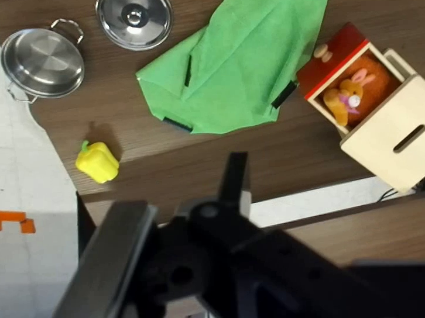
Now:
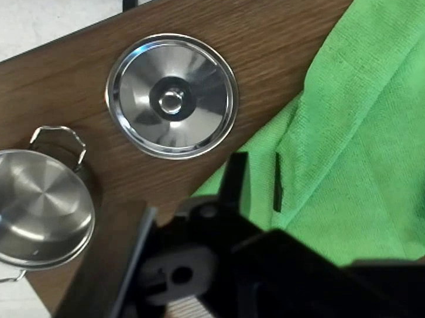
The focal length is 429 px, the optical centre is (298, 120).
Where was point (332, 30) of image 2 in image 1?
out of view
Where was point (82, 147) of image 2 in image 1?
[80, 34]
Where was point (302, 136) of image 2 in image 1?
[205, 48]
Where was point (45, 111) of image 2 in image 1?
[57, 9]
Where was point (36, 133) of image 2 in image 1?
[55, 22]
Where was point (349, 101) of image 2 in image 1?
[233, 34]
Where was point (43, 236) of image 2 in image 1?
[49, 81]
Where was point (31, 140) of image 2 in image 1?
[51, 25]
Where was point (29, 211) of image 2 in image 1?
[40, 65]
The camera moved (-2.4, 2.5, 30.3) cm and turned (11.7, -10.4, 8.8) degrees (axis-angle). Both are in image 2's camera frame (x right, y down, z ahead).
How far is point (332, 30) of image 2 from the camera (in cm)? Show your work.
In image 1: out of view, so can't triangulate
Estimated depth: about 32.0 cm
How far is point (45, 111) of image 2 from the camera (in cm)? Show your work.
In image 1: (57, 9)
Lens distortion: small
Corrected for the turn = (57, 9) rotated by (-11.7, 10.4, -8.8) degrees = (149, 132)
Disparity in x = 149 - 45 = 104 px
Pixels from centre = 149 - 298 = -149 px
Depth = (focal length * move right - pixels from centre * move ahead) / disparity = (429 * (-2.4) - (-149) * 30.3) / 104 = (-1029.6 - (-4514.7)) / 104 = 3485.1 / 104 = 33.5 cm
